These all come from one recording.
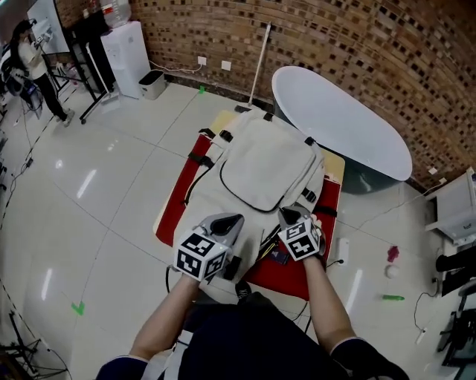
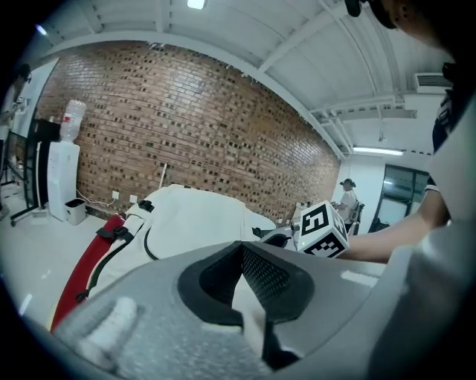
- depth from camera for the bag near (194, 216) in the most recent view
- 0.9ft
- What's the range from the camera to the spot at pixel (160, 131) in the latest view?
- 3.3ft
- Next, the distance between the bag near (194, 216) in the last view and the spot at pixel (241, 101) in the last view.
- 5.1ft
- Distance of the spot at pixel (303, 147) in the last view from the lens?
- 6.2ft
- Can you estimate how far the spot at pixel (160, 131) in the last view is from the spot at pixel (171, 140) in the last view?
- 0.5ft
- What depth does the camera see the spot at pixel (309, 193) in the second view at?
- 7.3ft
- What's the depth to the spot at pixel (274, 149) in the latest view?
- 5.3ft
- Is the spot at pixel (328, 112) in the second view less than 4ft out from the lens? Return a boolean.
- false
